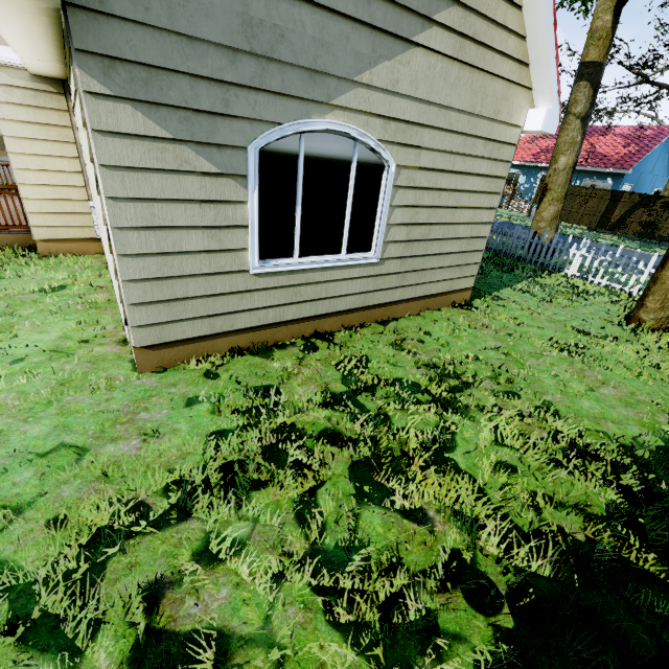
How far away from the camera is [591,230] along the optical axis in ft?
71.3

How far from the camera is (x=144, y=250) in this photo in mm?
3213

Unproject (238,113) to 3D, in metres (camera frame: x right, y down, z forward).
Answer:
(-0.90, -2.08, 3.15)

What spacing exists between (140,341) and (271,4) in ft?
11.1

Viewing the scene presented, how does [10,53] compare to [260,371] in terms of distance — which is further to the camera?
[10,53]

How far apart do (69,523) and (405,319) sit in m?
4.93

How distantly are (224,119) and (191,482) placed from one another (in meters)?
3.20

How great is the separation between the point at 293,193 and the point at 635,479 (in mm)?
4464

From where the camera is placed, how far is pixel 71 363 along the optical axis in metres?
3.79

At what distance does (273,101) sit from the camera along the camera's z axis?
3.28 meters

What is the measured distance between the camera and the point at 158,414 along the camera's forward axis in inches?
127

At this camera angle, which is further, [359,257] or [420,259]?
[420,259]

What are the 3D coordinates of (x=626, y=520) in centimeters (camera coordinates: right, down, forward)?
(238, 151, 273)

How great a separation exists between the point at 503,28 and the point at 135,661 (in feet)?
23.3

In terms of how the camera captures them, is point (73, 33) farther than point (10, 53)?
No

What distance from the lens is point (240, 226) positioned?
3.64m

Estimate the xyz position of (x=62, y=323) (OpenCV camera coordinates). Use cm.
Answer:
(-369, -15, 453)

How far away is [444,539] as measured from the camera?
243 centimetres

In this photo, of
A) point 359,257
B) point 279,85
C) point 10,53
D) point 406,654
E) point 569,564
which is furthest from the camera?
point 10,53

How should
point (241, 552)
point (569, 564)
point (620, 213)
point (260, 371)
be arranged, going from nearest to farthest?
point (241, 552) < point (569, 564) < point (260, 371) < point (620, 213)

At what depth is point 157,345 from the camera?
12.2ft

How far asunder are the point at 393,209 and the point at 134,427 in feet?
13.4

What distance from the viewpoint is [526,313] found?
22.0ft
